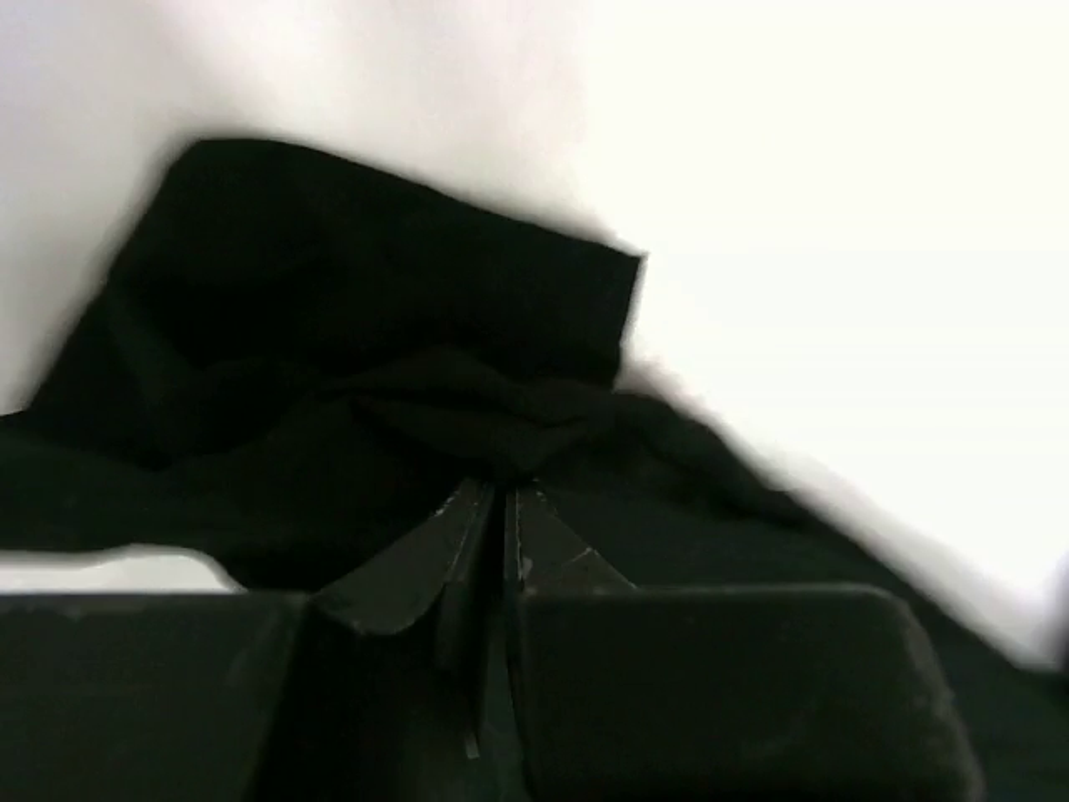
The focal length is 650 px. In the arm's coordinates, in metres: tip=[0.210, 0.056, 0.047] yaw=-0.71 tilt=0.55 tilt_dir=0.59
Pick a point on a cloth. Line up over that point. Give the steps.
Cloth: at (318, 341)
Going straight down, the gripper lands at: (500, 448)
Error right in the image ≈ -0.042 m
Error up in the image ≈ 0.024 m
Image right, in the arm's axes = (cos(yaw), sin(yaw)) = (cos(-0.71), sin(-0.71)) = (0.758, -0.652)
Image up, in the arm's axes = (-sin(yaw), cos(yaw)) = (0.652, 0.758)
Move = error right * image right + error up * image up = -0.042 * (0.758, -0.652) + 0.024 * (0.652, 0.758) = (-0.016, 0.046) m
Target = tip + move = (0.210, 0.056) + (-0.016, 0.046) = (0.194, 0.102) m
Distance to move = sqrt((-0.016)^2 + 0.046^2) = 0.049 m
Lined up already (within 0.02 m)? 0.049 >= 0.02, so no
